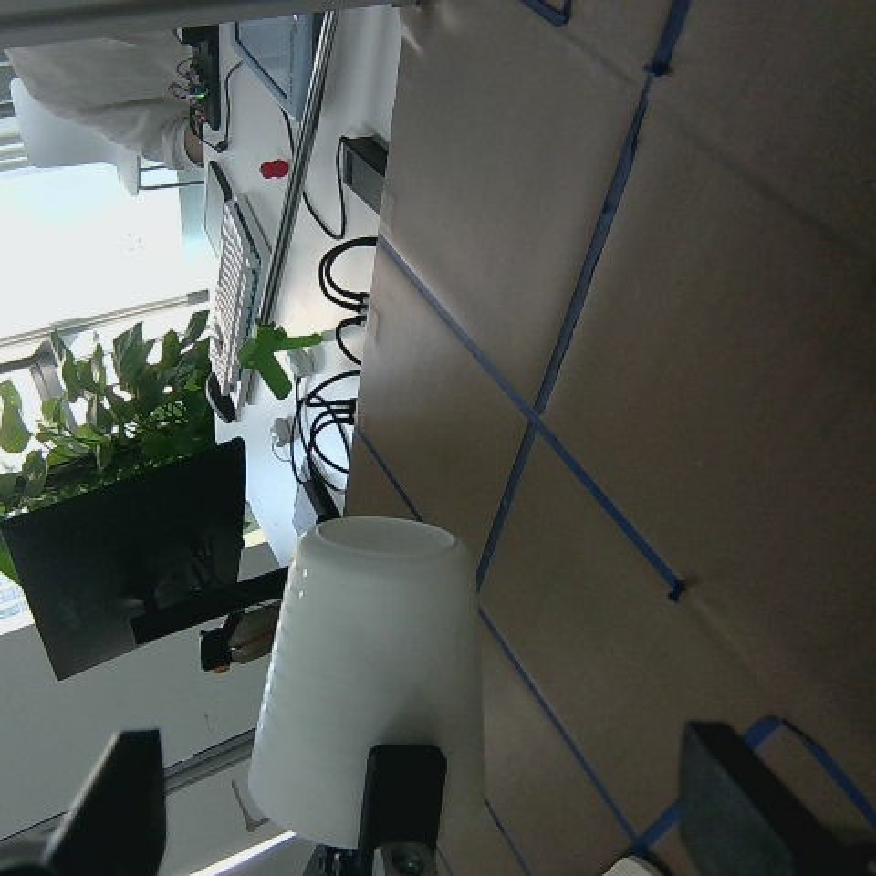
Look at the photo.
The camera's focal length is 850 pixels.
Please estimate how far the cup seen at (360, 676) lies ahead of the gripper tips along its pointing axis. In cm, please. ~8.2 cm
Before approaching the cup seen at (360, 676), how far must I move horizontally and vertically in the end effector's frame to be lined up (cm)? left by 1.0 cm, down by 2.0 cm
